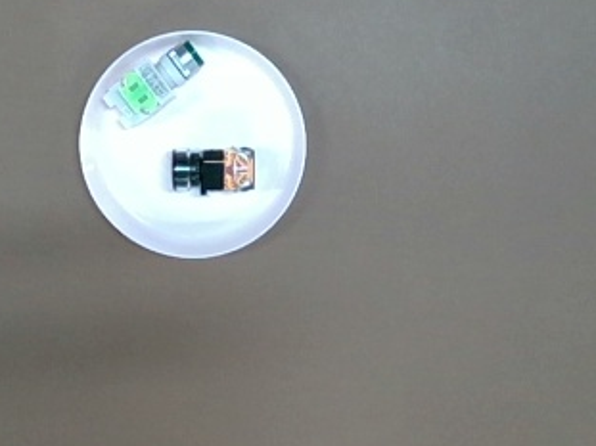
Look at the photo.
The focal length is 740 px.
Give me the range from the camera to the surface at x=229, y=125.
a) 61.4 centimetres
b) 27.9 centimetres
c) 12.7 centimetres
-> a)
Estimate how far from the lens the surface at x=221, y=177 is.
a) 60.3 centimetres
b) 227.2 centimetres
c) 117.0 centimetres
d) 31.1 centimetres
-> a)
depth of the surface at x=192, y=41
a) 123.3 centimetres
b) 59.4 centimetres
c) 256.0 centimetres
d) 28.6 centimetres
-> b)
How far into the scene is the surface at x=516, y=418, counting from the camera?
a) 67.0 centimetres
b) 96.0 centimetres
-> a)
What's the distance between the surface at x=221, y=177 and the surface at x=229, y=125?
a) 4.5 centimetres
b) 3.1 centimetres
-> a)
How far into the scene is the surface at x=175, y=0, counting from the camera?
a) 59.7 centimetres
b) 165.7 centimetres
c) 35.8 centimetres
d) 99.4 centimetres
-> a)
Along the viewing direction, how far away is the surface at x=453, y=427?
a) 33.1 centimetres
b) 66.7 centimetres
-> b)
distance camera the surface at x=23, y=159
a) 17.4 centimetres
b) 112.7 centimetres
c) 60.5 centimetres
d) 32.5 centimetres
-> c)
